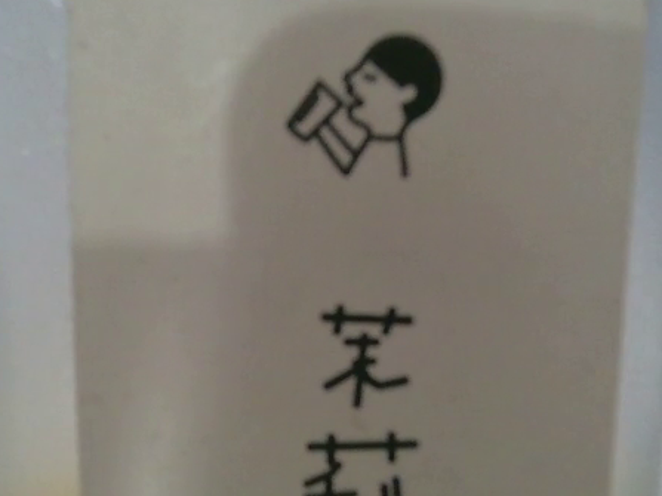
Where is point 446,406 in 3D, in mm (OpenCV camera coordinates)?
(9, 13, 48)

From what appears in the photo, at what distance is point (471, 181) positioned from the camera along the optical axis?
0.047m

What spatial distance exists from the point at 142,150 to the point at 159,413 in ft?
0.070

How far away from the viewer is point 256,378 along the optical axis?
47 mm

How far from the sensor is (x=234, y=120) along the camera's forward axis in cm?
4.6

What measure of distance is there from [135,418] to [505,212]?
3.4cm

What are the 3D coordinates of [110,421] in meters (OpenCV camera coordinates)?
(-0.018, 0.014, 0.047)

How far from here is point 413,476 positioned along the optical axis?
0.048 m

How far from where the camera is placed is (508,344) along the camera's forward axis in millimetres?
48

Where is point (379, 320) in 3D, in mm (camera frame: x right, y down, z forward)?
(4, 6, 47)

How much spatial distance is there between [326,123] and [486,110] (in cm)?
1.3

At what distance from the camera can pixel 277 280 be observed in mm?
47

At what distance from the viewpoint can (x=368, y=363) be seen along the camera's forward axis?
4.7cm

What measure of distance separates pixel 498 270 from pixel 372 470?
19 millimetres

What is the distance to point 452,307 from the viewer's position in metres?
0.047

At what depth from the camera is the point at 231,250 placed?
1.83 inches
